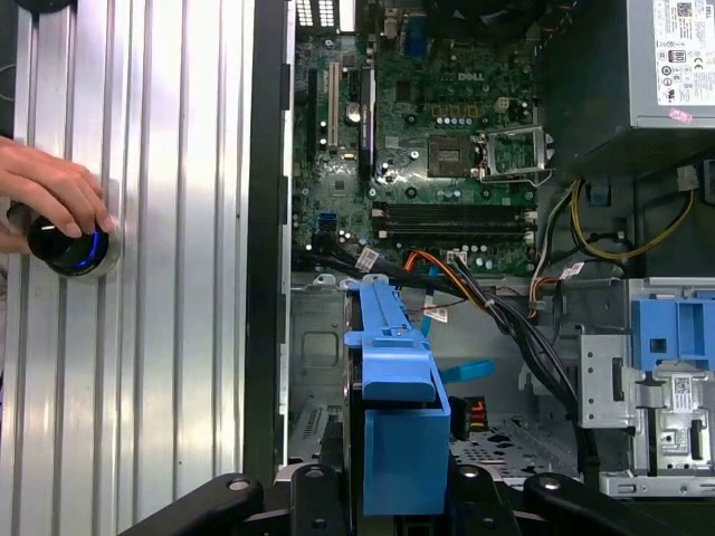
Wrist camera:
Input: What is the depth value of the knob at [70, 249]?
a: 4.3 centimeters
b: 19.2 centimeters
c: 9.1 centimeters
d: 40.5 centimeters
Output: d
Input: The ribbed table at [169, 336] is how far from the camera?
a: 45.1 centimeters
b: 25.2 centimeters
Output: a
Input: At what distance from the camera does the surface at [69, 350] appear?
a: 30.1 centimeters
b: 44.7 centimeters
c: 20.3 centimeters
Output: b
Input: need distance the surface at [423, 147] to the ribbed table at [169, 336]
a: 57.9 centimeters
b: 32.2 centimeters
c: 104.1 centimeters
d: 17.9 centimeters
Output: b
